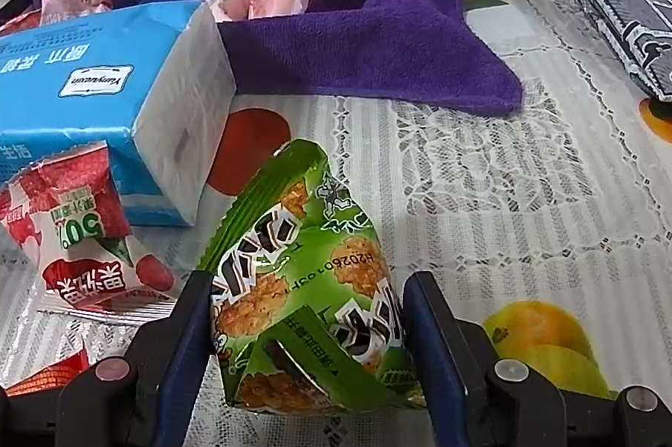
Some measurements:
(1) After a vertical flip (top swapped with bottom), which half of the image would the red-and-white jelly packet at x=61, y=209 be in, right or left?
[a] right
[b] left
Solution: [b] left
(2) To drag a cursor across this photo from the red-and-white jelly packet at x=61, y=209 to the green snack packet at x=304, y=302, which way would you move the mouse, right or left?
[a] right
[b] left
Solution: [a] right
